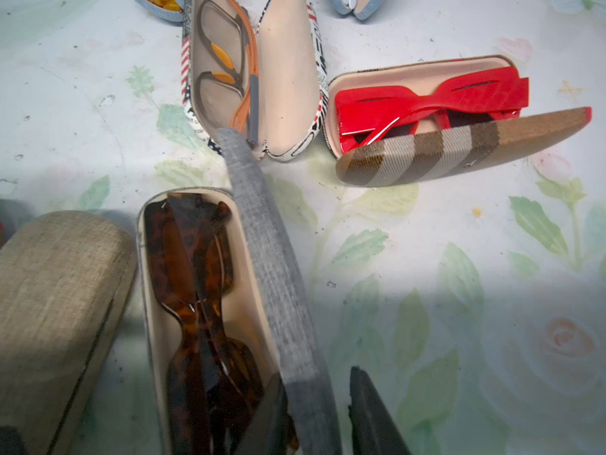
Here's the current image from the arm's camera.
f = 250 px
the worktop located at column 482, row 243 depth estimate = 18.0 centimeters
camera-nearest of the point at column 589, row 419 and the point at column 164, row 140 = the point at column 589, row 419
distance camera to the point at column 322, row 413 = 7.3 centimeters
